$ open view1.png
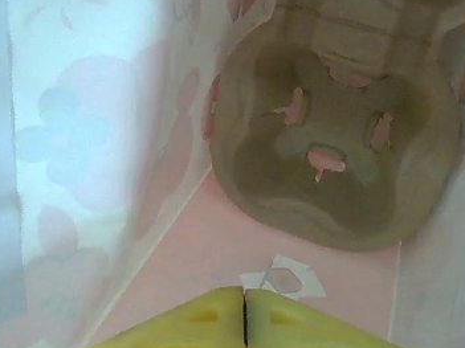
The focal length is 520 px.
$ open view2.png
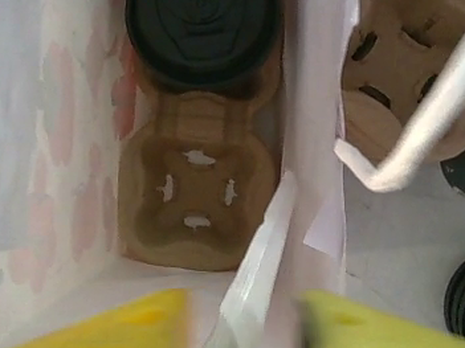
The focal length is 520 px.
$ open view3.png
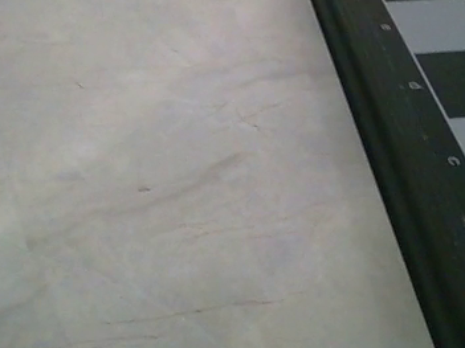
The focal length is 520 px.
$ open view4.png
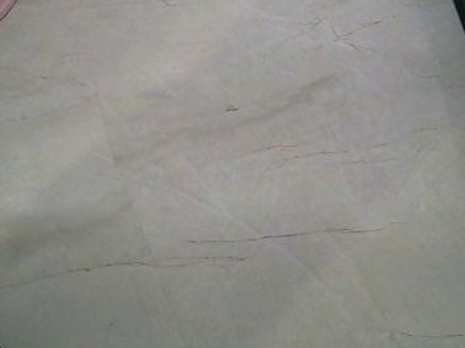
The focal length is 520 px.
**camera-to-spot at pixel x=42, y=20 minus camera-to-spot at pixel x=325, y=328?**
9.6 cm.

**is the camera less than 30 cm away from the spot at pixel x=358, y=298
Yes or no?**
Yes.

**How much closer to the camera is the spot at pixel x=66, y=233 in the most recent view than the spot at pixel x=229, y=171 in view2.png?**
22.1 cm.

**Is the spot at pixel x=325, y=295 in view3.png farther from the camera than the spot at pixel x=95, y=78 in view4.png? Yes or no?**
No.

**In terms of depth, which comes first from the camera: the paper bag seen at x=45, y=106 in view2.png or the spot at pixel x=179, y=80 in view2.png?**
The paper bag seen at x=45, y=106 in view2.png.

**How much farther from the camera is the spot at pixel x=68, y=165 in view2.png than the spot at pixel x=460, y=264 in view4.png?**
8.2 cm.

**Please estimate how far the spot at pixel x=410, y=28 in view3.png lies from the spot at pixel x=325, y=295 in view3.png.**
12.4 cm.

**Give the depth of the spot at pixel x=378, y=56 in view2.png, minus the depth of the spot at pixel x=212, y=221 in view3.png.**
10.4 cm.

